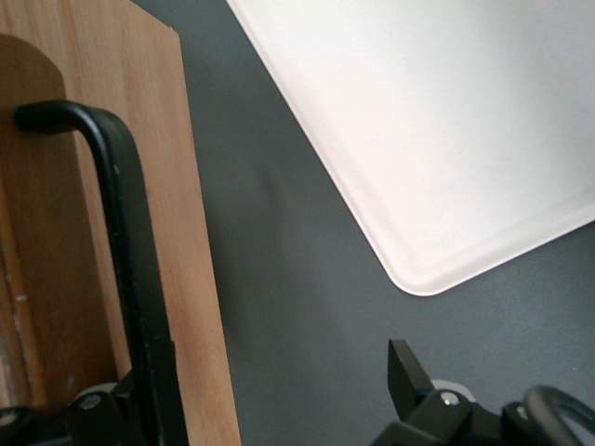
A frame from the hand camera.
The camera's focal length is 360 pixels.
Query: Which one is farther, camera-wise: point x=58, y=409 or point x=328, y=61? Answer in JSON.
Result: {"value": "point x=328, y=61"}
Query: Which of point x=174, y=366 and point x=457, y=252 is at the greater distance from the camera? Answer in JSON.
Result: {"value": "point x=457, y=252"}
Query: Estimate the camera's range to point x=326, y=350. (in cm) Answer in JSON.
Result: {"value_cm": 38.5}
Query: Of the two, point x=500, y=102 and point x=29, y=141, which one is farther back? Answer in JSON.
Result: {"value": "point x=500, y=102"}
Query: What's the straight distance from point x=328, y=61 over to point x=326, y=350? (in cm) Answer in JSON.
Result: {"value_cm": 29.6}
